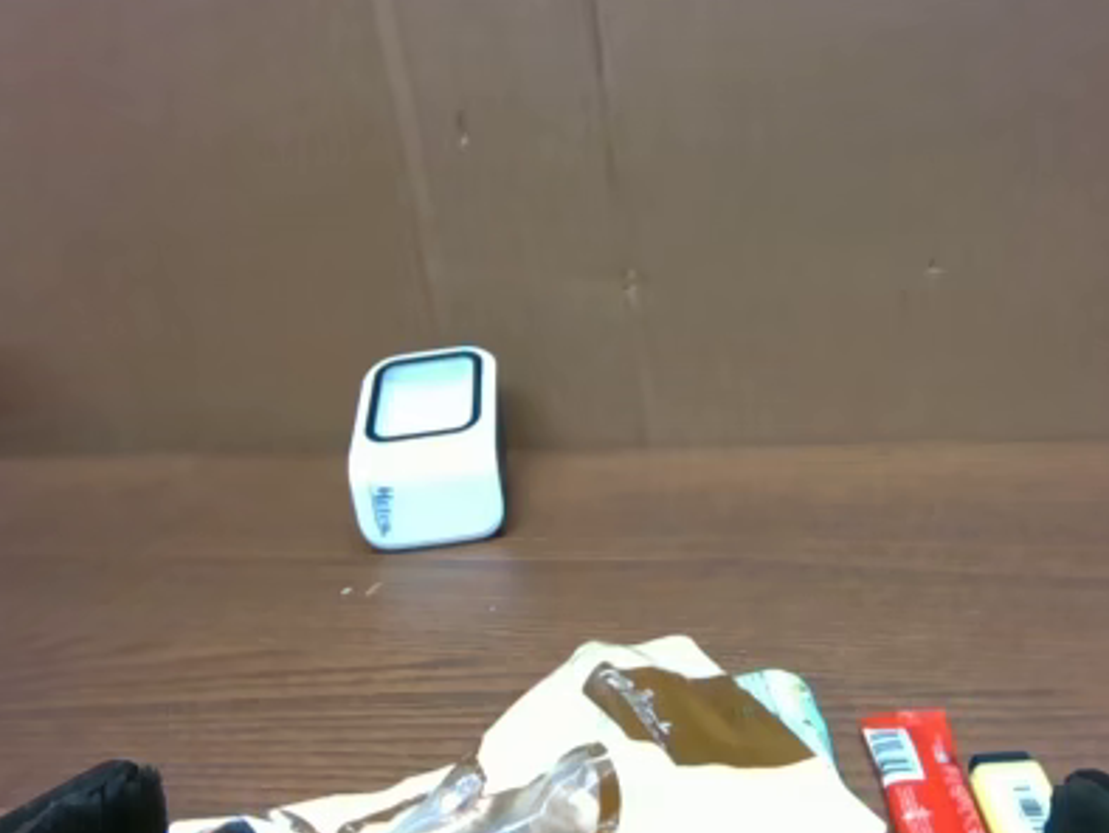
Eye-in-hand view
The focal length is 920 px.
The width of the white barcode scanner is 8.9 cm.
